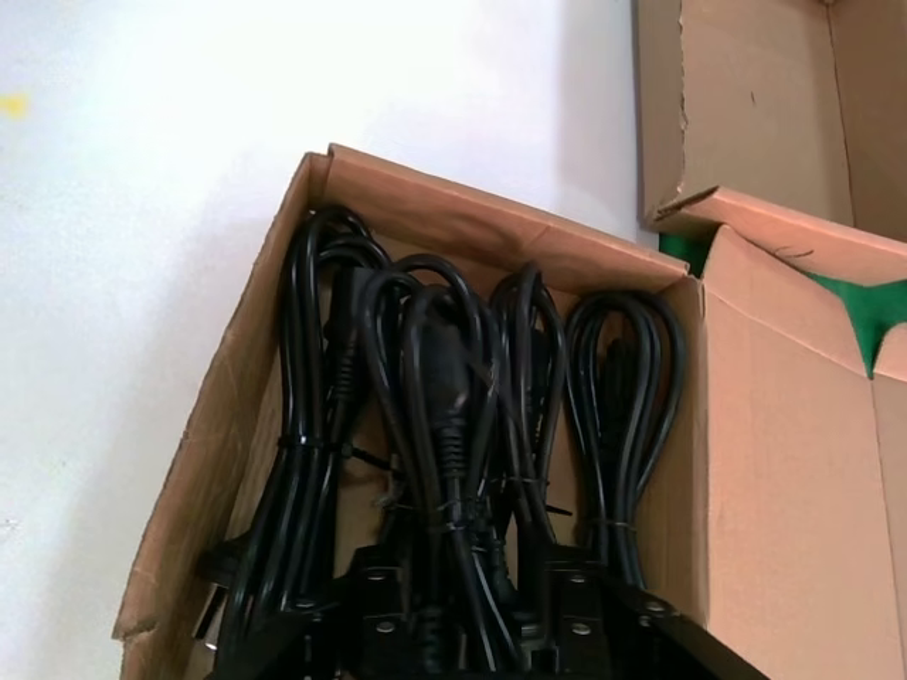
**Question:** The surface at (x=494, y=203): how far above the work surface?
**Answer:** approx. 5.3 centimetres

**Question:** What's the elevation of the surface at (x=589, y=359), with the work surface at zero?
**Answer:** approx. 1.9 centimetres

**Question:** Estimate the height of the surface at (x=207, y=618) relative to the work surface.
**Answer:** approx. 1.6 centimetres

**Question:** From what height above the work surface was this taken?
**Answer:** approx. 25.2 centimetres

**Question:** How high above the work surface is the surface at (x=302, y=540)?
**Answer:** approx. 3.6 centimetres

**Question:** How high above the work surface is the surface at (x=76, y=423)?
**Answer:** approx. 0.0 centimetres

